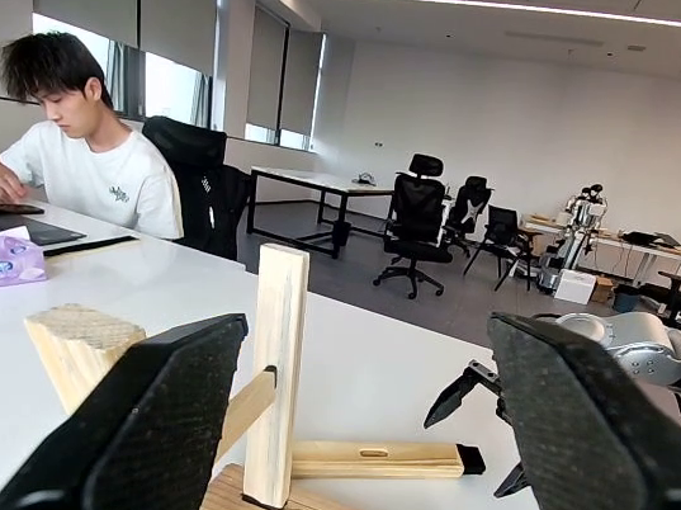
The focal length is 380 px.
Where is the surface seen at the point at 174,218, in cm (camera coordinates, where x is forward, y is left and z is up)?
(117.1, 48.7, 10.2)

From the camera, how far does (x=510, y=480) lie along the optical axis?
33.6cm

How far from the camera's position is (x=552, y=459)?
0.204 ft

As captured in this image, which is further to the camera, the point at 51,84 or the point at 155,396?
the point at 51,84

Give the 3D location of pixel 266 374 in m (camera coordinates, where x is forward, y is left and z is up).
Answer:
(0.292, 0.057, -0.093)

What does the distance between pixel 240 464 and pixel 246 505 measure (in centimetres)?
7.1

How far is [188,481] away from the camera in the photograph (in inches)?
2.68

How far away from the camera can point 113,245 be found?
916 mm

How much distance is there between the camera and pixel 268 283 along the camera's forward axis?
0.295 m

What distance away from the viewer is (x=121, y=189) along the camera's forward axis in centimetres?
112.9

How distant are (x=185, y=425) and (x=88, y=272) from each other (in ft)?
2.664

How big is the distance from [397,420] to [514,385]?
44.0 cm

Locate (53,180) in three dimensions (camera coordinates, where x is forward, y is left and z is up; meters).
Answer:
(1.168, 0.819, 0.207)

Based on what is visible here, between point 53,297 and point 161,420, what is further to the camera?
point 53,297

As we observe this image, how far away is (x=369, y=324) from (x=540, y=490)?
0.681 metres

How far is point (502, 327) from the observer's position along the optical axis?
0.085 metres

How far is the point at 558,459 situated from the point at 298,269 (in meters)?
0.240

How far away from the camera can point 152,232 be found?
3.783 ft

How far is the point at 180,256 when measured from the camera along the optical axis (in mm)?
913

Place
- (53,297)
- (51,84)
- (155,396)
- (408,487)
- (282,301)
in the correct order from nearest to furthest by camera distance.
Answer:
1. (155,396)
2. (282,301)
3. (408,487)
4. (53,297)
5. (51,84)

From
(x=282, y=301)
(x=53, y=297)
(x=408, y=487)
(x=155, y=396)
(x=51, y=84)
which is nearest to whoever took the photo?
(x=155, y=396)

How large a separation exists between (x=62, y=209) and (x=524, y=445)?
1.289 meters

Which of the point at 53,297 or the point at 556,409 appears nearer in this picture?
the point at 556,409
